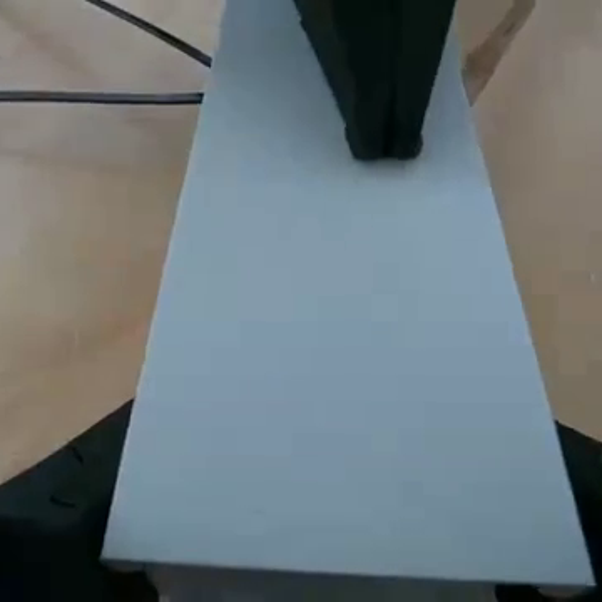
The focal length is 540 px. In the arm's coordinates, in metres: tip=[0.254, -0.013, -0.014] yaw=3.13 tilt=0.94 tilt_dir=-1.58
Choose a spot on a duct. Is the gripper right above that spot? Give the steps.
Duct: pixel (340, 352)
Where the gripper would land: (318, 400)
Offset right in the picture ~ 0.000 m
Offset up in the picture ~ -0.008 m (measured in the arm's xy plane; from this camera angle, the point appears above the landing spot)
Picture right, in the arm's axes = (cos(yaw), sin(yaw)) = (cos(3.13), sin(3.13)) = (-1.000, 0.012)
Picture up, in the arm's axes = (-sin(yaw), cos(yaw)) = (-0.012, -1.000)
Move = offset right * picture right + offset up * picture up = 0.000 * (-1.000, 0.012) + (-0.008) * (-0.012, -1.000) = (0.000, 0.008) m
Target = tip + move = (0.254, -0.013) + (0.000, 0.008) = (0.254, -0.005) m
Length of the move = sqrt(0.000**2 + 0.008**2) = 0.008 m
Lined up (within 0.02 m)? 0.008 < 0.02, so yes
